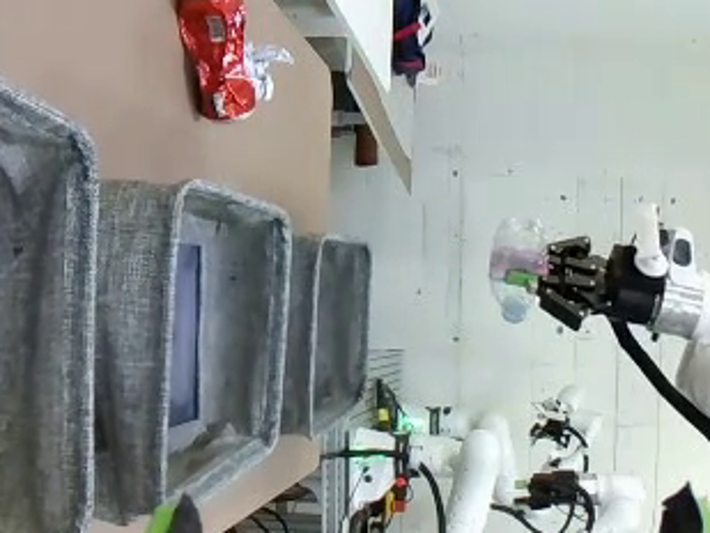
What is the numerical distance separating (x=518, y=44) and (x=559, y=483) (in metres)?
2.17

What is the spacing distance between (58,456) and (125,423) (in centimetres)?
8.0

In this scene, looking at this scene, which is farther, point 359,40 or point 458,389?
point 458,389

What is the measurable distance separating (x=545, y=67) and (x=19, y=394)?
10.927 feet

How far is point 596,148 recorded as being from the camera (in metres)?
3.40

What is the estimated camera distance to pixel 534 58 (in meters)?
3.47

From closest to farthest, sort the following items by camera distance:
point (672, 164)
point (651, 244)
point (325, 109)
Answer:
1. point (651, 244)
2. point (325, 109)
3. point (672, 164)

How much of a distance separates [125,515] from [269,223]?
33.1 cm

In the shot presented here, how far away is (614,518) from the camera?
1866 millimetres

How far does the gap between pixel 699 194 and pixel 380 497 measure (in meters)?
2.05

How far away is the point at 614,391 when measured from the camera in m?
3.30

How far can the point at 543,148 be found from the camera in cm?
344.7

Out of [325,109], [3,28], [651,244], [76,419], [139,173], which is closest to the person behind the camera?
[76,419]

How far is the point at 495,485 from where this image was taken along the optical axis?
206.4 centimetres

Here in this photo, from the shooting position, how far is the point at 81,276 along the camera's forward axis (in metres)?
0.42

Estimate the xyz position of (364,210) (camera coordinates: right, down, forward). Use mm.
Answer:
(39, -243, 3581)

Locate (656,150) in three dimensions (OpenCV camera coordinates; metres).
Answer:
(1.268, -0.499, 3.348)

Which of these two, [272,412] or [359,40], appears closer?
[272,412]

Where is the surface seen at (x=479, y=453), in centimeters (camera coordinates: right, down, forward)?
(30.4, 45.9, 199.5)

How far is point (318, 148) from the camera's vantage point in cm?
117.6

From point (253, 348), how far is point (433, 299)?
2.75m

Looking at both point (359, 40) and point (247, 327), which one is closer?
point (247, 327)

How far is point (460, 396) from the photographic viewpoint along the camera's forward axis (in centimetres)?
341.2
